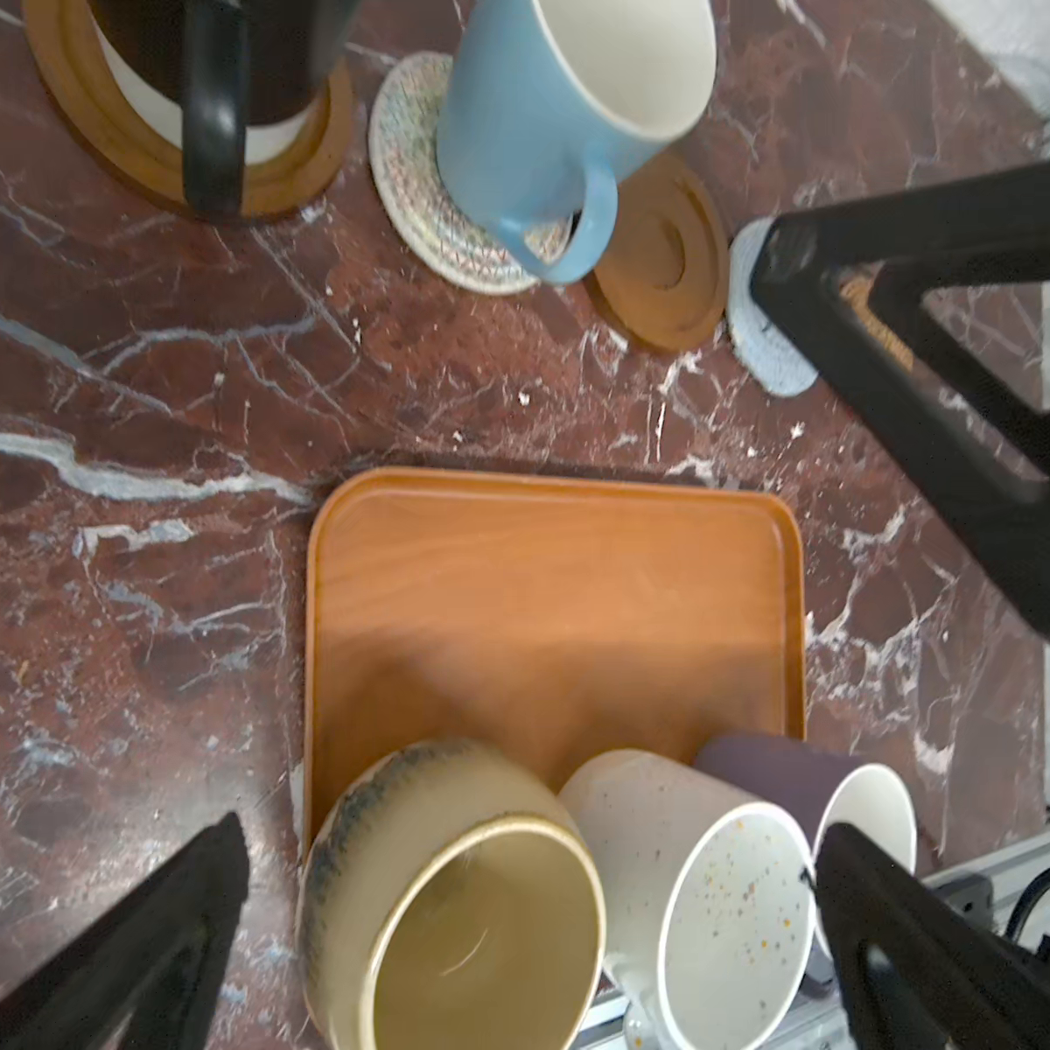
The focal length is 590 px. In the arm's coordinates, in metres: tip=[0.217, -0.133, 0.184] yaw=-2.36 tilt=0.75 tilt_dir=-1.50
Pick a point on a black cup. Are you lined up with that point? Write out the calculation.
Black cup: pixel (236, 59)
Where the gripper would land if lowered straight down: (304, 688)
Gap right in the picture ≈ -0.038 m
Gap up in the picture ≈ 0.166 m
Picture right, in the arm's axes = (cos(yaw), sin(yaw)) = (cos(-2.36), sin(-2.36)) = (-0.710, -0.704)
Picture up, in the arm's axes = (-sin(yaw), cos(yaw)) = (0.704, -0.710)
Move = gap right × picture right + gap up × picture up = -0.038 × (-0.710, -0.704) + 0.166 × (0.704, -0.710) = (0.144, -0.091) m
Target = tip + move = (0.217, -0.133) + (0.144, -0.091) = (0.361, -0.224) m
Length of the move = √(0.144² + (-0.091)²) = 0.170 m
Lined up (within 0.02 m)? 0.170 ≥ 0.02, so no
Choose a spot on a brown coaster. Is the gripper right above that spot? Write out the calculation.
Brown coaster: pixel (656, 282)
Where the gripper would land if lowered straight down: (304, 688)
Gap right in the picture ≈ 0.187 m
Gap up in the picture ≈ 0.199 m
Picture right, in the arm's axes = (cos(yaw), sin(yaw)) = (cos(-2.36), sin(-2.36)) = (-0.710, -0.704)
Picture up, in the arm's axes = (-sin(yaw), cos(yaw)) = (0.704, -0.710)
Move = gap right × picture right + gap up × picture up = 0.187 × (-0.710, -0.704) + 0.199 × (0.704, -0.710) = (0.007, -0.273) m
Target = tip + move = (0.217, -0.133) + (0.007, -0.273) = (0.224, -0.406) m
Length of the move = √(0.007² + (-0.273)²) = 0.273 m
Lined up (within 0.02 m)? 0.273 ≥ 0.02, so no
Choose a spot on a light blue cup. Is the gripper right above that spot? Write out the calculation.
Light blue cup: pixel (563, 85)
Where the gripper would land if lowered straight down: (304, 688)
Gap right in the picture ≈ 0.054 m
Gap up in the picture ≈ 0.189 m
Picture right, in the arm's axes = (cos(yaw), sin(yaw)) = (cos(-2.36), sin(-2.36)) = (-0.710, -0.704)
Picture up, in the arm's axes = (-sin(yaw), cos(yaw)) = (0.704, -0.710)
Move = gap right × picture right + gap up × picture up = 0.054 × (-0.710, -0.704) + 0.189 × (0.704, -0.710) = (0.095, -0.172) m
Target = tip + move = (0.217, -0.133) + (0.095, -0.172) = (0.312, -0.305) m
Length of the move = √(0.095² + (-0.172)²) = 0.196 m
Lined up (within 0.02 m)? 0.196 ≥ 0.02, so no
